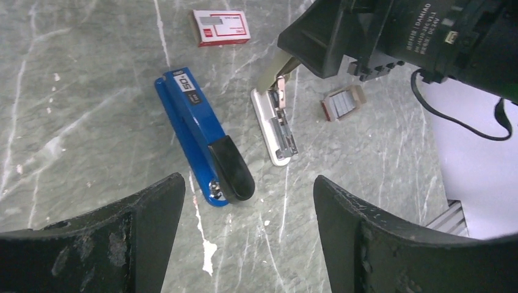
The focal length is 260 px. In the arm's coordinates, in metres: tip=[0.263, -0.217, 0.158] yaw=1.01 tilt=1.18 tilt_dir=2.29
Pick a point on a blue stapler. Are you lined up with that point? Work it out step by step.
Blue stapler: pixel (220, 169)
Spot straight below the gripper: (170, 188)
Error right in the image: about 0.028 m
Error up in the image: about 0.016 m
Image right, in the arm's axes = (cos(yaw), sin(yaw)) = (cos(1.01), sin(1.01)) = (0.532, 0.847)
Image up, in the arm's axes = (-sin(yaw), cos(yaw)) = (-0.847, 0.532)
Move = error right * image right + error up * image up = 0.028 * (0.532, 0.847) + 0.016 * (-0.847, 0.532) = (0.001, 0.032) m
Goal = tip + move = (0.263, -0.217) + (0.001, 0.032) = (0.264, -0.185) m
Length of the move = sqrt(0.001^2 + 0.032^2) = 0.032 m
Lined up (within 0.02 m)? 0.032 >= 0.02, so no
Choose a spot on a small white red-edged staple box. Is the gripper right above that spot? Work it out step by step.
Small white red-edged staple box: pixel (220, 25)
Spot straight below the gripper: (170, 188)
Error right in the image: about 0.036 m
Error up in the image: about 0.190 m
Image right, in the arm's axes = (cos(yaw), sin(yaw)) = (cos(1.01), sin(1.01)) = (0.532, 0.847)
Image up, in the arm's axes = (-sin(yaw), cos(yaw)) = (-0.847, 0.532)
Move = error right * image right + error up * image up = 0.036 * (0.532, 0.847) + 0.190 * (-0.847, 0.532) = (-0.142, 0.132) m
Goal = tip + move = (0.263, -0.217) + (-0.142, 0.132) = (0.121, -0.085) m
Length of the move = sqrt((-0.142)^2 + 0.132^2) = 0.194 m
Lined up (within 0.02 m)? 0.194 >= 0.02, so no
